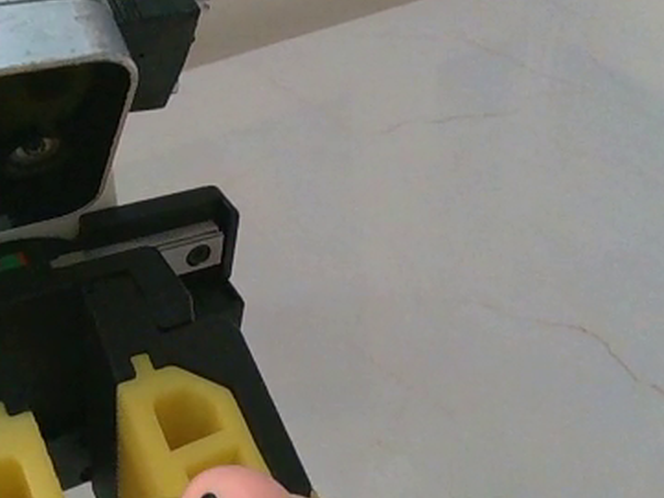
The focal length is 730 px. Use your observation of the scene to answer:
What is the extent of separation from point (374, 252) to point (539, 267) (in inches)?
3.77

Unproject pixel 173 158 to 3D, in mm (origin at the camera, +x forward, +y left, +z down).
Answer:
(549, 122, -69)

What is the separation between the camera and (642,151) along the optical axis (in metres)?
0.511

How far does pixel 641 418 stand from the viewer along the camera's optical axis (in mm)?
359

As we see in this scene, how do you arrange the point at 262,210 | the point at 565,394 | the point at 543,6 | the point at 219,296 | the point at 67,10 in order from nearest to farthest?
the point at 67,10 → the point at 219,296 → the point at 565,394 → the point at 262,210 → the point at 543,6

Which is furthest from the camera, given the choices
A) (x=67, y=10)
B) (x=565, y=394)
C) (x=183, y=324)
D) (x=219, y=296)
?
(x=565, y=394)

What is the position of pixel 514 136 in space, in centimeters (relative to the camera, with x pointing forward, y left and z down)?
(53.4, -12.6, -7.8)

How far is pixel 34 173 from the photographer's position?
99 mm

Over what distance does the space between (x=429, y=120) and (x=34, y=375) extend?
46.0 centimetres

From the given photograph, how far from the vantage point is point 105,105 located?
90 mm

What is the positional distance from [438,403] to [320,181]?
19.9cm

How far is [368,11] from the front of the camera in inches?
30.71

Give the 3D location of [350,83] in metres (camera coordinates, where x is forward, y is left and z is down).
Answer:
(0.608, -0.013, -0.136)

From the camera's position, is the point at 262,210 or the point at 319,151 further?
the point at 319,151

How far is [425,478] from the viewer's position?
0.340 metres

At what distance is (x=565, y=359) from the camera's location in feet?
1.271

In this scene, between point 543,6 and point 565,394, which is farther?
point 543,6

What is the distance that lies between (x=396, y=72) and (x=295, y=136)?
0.116 meters

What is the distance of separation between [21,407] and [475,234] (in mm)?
380

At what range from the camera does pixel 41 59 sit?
76 mm

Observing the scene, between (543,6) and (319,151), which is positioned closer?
(319,151)

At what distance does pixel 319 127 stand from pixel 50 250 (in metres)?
0.438

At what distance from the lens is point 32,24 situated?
7.7cm
